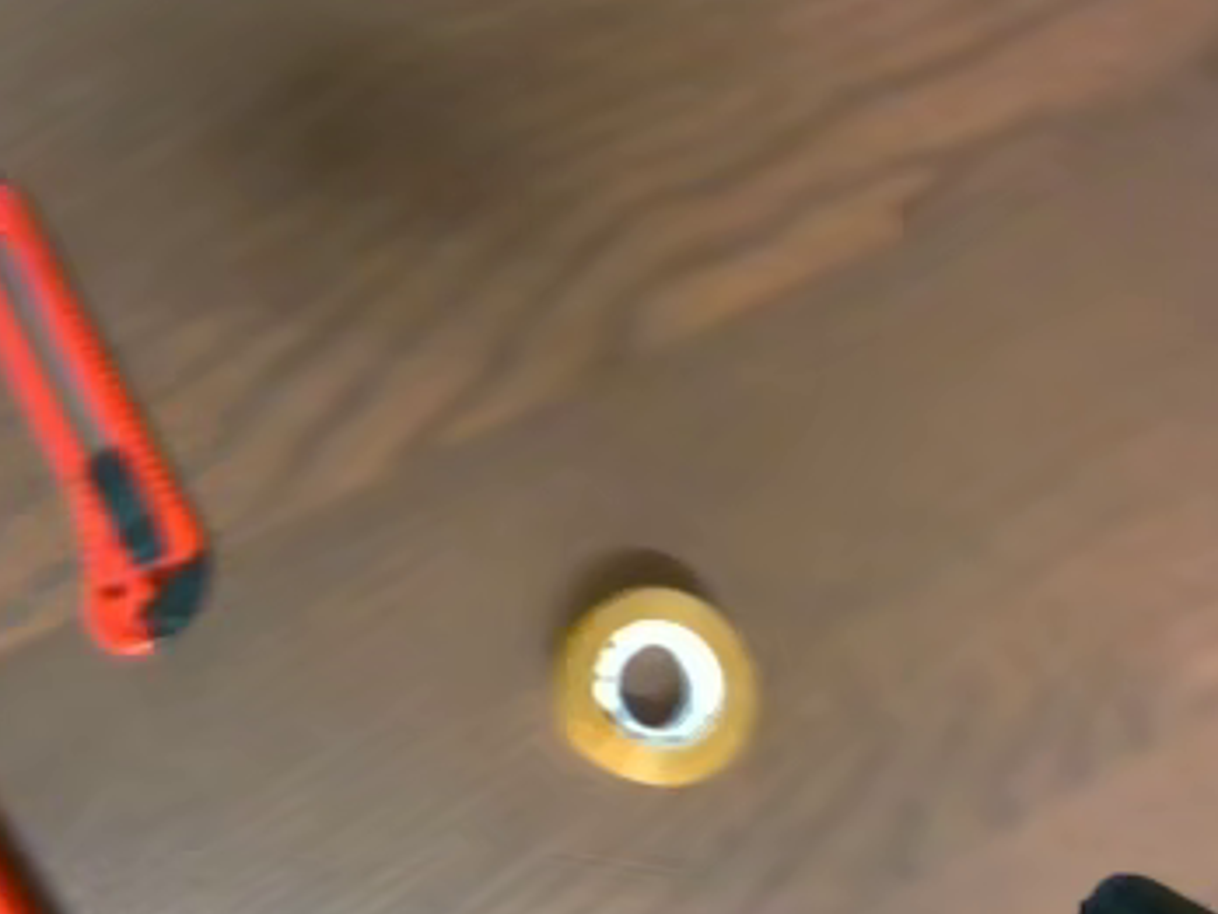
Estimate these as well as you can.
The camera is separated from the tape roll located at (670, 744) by 0.323 m.
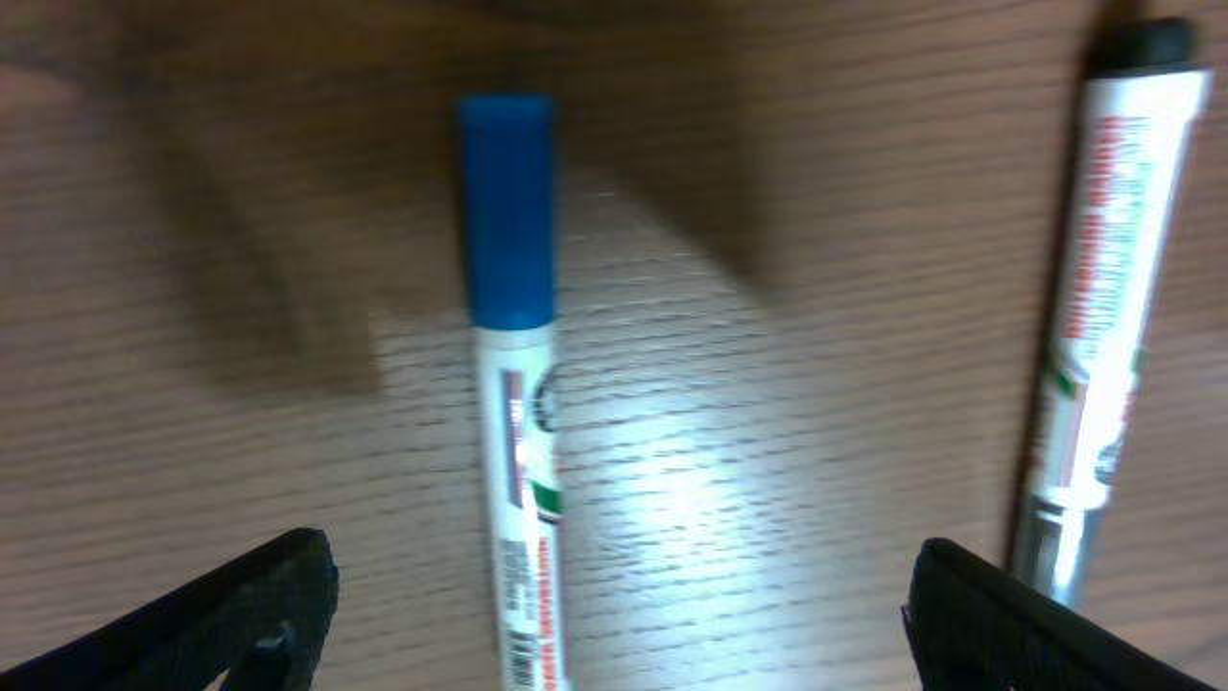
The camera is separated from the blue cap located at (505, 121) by 0.101 m.
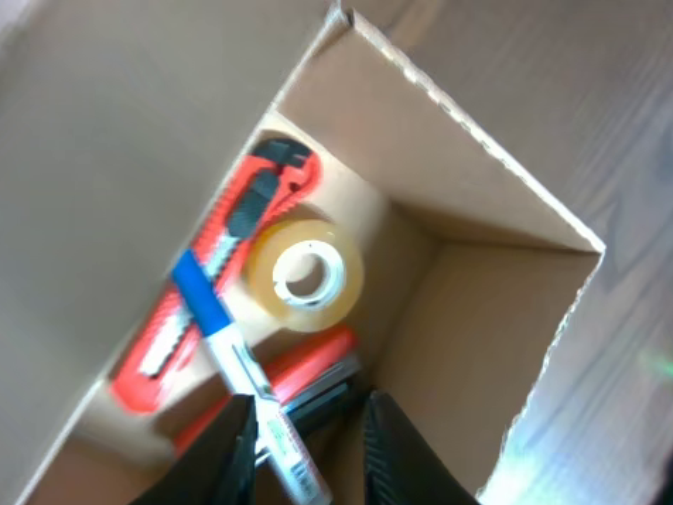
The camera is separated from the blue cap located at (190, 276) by 0.198 m.
